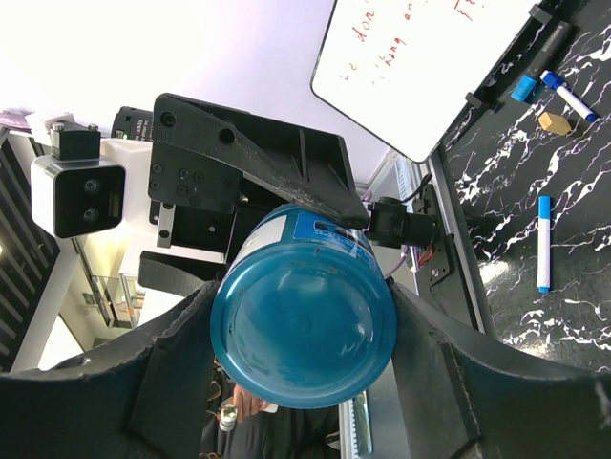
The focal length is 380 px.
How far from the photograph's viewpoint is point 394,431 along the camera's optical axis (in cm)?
74.0

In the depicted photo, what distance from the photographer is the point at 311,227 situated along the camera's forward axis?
0.14 meters

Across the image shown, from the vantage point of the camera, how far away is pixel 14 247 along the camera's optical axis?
134.05 inches

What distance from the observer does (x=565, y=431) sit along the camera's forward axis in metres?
0.05

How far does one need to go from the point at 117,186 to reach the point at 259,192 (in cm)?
8.3

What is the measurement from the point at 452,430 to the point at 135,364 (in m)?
0.07

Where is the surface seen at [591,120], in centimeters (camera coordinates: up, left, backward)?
(13.4, -33.6, -44.0)

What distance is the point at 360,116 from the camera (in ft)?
2.58

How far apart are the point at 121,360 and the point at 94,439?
13 mm

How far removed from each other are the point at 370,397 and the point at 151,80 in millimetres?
863

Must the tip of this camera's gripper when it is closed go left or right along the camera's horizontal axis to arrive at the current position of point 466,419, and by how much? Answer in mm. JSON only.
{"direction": "right", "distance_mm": 32}

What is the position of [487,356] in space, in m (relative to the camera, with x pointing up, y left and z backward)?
(-0.023, -0.033, -0.070)

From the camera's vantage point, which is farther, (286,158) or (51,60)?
(51,60)

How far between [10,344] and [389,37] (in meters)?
4.37

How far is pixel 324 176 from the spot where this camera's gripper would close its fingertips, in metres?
0.06

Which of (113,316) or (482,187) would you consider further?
(113,316)

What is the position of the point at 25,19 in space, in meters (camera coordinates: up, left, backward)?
(0.406, 0.539, -0.704)

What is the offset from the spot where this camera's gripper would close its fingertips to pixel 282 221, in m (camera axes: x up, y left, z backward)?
(0.024, 0.009, 0.000)

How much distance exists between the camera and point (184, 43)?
2.412 feet

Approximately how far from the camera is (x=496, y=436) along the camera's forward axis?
0.06 metres

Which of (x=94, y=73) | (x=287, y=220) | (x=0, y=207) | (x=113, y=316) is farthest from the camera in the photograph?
(x=113, y=316)

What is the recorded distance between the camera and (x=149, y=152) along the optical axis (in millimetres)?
219

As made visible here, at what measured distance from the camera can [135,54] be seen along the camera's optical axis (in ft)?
2.48

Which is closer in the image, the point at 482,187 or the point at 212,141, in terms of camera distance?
the point at 212,141

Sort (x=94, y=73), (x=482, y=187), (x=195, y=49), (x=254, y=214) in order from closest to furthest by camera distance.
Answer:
(x=254, y=214)
(x=482, y=187)
(x=195, y=49)
(x=94, y=73)

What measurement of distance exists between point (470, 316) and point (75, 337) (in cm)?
480.1

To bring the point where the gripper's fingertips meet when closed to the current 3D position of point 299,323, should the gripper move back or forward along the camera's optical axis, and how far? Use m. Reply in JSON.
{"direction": "back", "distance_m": 0.028}
